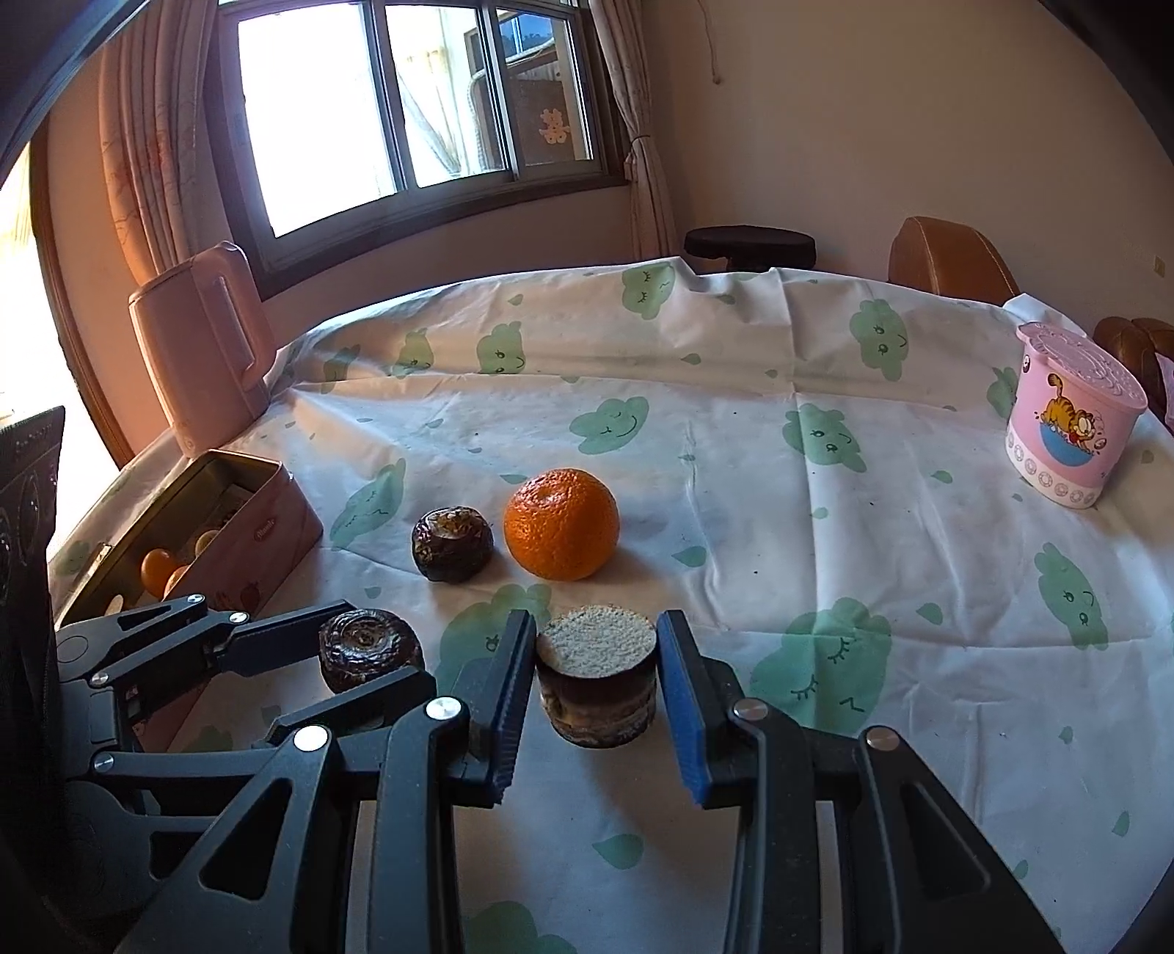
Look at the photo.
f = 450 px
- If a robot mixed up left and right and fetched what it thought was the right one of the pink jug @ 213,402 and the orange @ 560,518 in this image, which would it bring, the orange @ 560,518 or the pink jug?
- the pink jug
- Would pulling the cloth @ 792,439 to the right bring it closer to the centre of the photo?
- no
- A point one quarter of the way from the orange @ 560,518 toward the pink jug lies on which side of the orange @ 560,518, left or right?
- left
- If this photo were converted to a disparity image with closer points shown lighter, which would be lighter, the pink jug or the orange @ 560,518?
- the orange
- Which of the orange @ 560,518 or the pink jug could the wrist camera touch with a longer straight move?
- the pink jug
